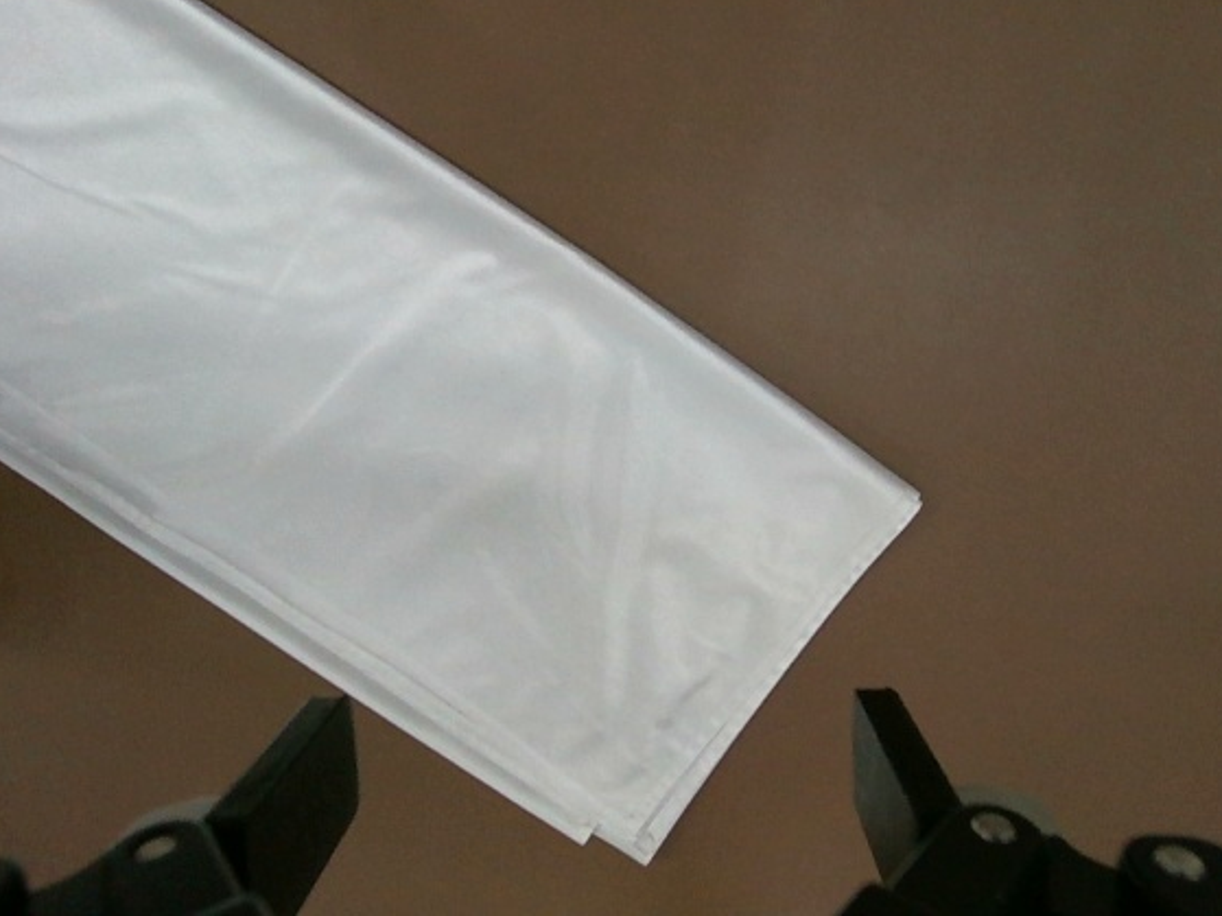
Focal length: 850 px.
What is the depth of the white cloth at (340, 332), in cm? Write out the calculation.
Physical span ≈ 35.6 cm
Edge pixels: (177, 578), (450, 169)
Span in pixels = √((450 − 177)² + (578 − 169)²) = 492 px
Distance from the camera = focal length × physical span / span in pixels = 850 × 35.6 / 492 = 61.5 cm
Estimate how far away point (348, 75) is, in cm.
57.5
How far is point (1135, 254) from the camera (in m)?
0.562
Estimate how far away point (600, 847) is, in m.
0.621
